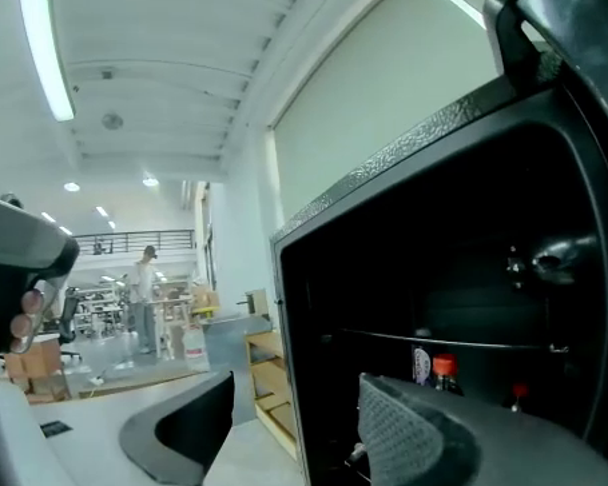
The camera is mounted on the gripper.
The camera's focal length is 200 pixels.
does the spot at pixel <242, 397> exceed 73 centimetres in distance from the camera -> yes
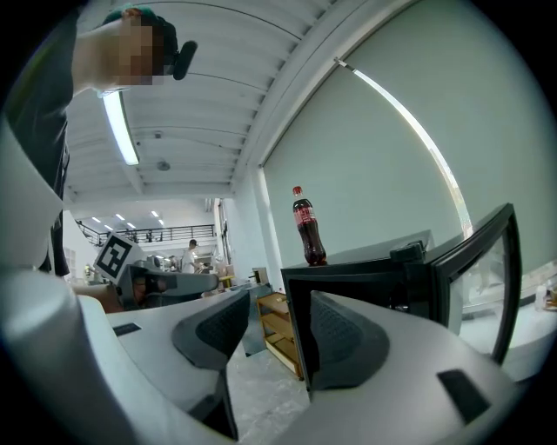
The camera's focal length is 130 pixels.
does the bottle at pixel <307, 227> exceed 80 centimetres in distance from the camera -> no
